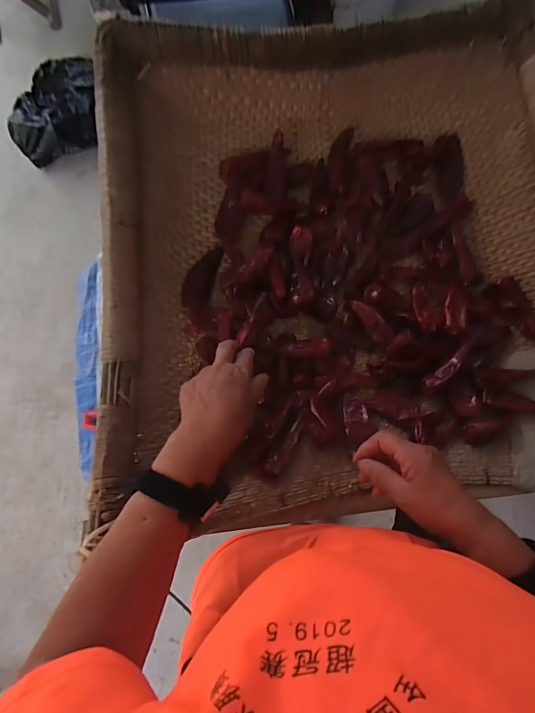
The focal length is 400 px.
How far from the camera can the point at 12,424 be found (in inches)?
50.42

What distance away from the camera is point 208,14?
1248 mm

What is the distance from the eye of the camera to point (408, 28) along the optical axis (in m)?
0.546

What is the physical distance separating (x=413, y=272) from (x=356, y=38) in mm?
294

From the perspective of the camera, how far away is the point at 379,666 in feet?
0.529

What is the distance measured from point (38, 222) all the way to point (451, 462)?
5.251 ft

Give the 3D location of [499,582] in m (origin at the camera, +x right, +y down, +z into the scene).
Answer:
(0.175, 0.171, 0.260)

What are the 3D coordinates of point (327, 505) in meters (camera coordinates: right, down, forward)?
(0.071, 0.173, 0.424)

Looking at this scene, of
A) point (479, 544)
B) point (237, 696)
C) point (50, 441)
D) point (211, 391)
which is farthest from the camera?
point (50, 441)

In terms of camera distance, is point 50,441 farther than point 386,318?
Yes

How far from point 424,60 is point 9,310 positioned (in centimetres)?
140.0

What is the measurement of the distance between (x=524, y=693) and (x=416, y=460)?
210mm

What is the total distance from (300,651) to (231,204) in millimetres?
540

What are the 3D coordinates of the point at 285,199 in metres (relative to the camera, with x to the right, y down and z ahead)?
(0.032, -0.211, 0.597)

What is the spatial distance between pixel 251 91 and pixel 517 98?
35.4 centimetres

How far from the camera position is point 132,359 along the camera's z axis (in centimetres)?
47.9

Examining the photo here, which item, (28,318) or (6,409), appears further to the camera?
(28,318)

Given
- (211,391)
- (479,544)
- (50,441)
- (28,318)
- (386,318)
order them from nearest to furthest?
(479,544), (211,391), (386,318), (50,441), (28,318)

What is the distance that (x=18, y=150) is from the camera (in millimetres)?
1604

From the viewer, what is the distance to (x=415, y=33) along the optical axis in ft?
1.808

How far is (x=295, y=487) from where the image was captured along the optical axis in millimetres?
436

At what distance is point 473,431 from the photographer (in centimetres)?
44.4
